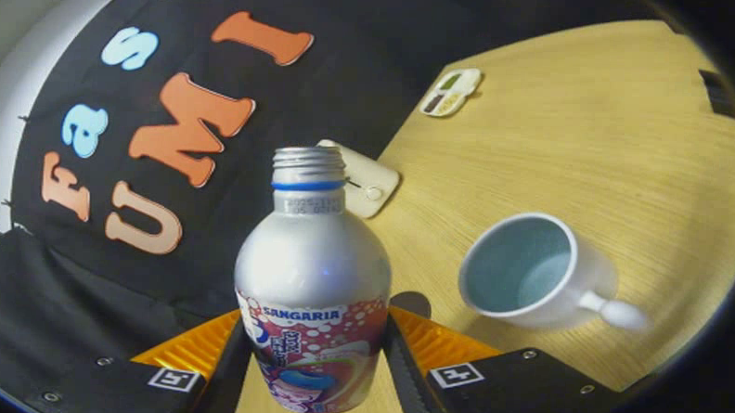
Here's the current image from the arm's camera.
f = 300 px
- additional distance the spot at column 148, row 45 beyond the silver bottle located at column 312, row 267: 39 centimetres.
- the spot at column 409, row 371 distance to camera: 9 centimetres.
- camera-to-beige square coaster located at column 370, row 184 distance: 46 centimetres.
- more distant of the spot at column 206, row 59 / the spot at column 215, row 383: The spot at column 206, row 59.
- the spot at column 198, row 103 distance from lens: 58 centimetres.
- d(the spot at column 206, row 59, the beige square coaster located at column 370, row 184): 50 centimetres.
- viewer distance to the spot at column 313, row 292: 9 centimetres.
